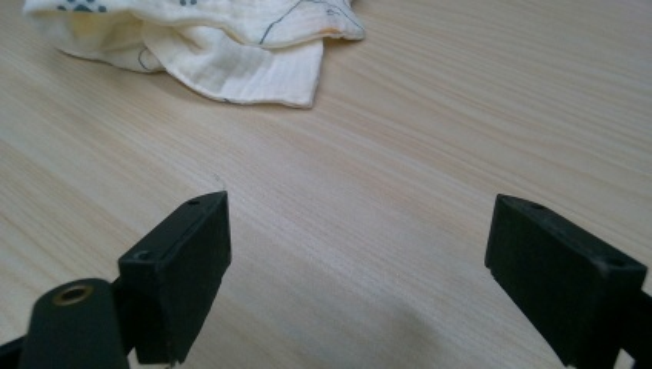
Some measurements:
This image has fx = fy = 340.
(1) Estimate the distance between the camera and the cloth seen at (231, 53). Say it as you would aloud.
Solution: nineteen centimetres
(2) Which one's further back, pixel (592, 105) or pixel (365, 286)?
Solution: pixel (592, 105)
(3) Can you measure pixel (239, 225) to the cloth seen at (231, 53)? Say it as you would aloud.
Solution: eleven centimetres
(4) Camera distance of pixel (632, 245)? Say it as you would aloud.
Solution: fifteen centimetres
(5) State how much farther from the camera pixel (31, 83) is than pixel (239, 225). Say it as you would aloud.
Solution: four centimetres
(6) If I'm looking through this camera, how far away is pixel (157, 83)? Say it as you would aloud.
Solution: eighteen centimetres
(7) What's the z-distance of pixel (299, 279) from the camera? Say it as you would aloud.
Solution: thirteen centimetres
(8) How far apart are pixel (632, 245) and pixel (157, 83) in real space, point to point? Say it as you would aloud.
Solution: twenty-five centimetres
